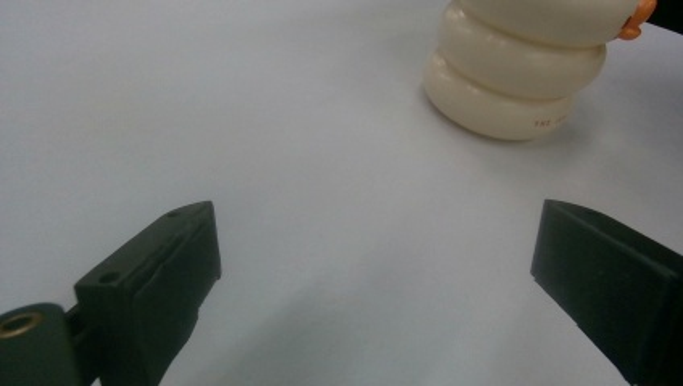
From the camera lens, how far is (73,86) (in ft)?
0.693

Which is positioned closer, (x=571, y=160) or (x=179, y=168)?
(x=179, y=168)

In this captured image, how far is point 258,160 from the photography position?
0.192m

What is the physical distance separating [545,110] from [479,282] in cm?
12.1

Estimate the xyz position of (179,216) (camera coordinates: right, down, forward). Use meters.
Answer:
(-0.038, 0.005, 0.082)

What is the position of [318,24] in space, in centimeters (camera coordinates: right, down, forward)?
(-2.2, -15.3, 31.6)

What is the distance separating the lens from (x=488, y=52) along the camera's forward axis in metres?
0.192

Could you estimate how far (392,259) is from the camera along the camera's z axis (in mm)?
161

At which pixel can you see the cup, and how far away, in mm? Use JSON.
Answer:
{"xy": [522, 73], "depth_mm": 190}

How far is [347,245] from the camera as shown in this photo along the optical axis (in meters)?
0.163

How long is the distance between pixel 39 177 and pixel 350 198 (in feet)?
0.488

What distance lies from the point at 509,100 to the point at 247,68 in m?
0.177

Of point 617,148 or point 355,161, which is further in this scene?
point 617,148

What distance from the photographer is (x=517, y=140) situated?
23.8 cm

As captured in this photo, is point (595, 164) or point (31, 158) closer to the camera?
point (31, 158)

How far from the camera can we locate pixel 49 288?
13.2cm

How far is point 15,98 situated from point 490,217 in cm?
27.2

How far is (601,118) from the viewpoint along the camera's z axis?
0.275 meters
